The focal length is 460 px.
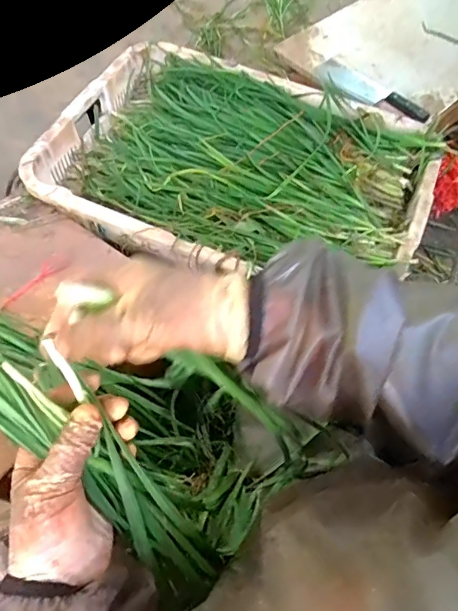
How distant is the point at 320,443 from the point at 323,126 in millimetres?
634

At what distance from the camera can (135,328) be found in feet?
0.911

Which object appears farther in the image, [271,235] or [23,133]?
[23,133]

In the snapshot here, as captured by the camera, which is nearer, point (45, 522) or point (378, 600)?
point (378, 600)

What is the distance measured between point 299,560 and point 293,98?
34.08 inches

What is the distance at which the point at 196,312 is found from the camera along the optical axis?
0.927 ft

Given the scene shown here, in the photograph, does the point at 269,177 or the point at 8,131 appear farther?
the point at 8,131

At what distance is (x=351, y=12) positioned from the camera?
1089mm

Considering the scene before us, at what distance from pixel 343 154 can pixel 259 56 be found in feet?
2.937

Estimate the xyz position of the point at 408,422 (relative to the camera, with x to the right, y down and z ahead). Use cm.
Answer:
(11.4, 7.5, 29.2)

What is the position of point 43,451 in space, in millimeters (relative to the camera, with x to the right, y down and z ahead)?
(-123, 97, 305)

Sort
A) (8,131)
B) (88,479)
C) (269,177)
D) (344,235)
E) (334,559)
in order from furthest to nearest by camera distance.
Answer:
(8,131) > (269,177) > (344,235) > (88,479) > (334,559)

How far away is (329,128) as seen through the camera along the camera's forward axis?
0.880 m

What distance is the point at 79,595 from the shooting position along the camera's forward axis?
10.76 inches

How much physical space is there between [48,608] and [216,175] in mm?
685

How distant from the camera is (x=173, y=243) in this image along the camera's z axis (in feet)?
2.399

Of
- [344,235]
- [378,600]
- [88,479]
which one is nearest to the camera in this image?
[378,600]

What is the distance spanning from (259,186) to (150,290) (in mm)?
586

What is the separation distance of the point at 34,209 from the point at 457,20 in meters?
1.069

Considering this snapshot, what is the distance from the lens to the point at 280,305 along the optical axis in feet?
0.906

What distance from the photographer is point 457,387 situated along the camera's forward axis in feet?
0.941

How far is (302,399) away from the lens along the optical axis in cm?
35.5

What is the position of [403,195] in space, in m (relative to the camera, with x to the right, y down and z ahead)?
(0.315, -0.197, 0.828)
